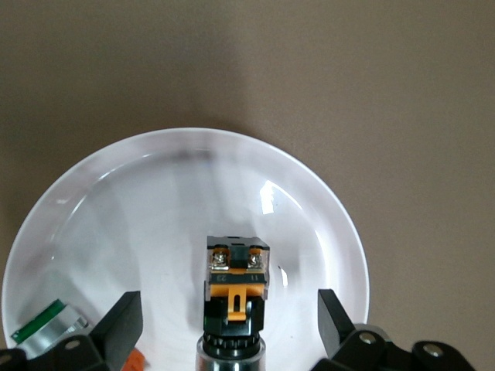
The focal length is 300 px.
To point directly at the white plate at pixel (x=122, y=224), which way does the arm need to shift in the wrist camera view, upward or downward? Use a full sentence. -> In the wrist camera image, pointing straight at the white plate requires the gripper to move up.
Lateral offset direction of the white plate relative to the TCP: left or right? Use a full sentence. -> To reach the white plate, the hand has to go left.
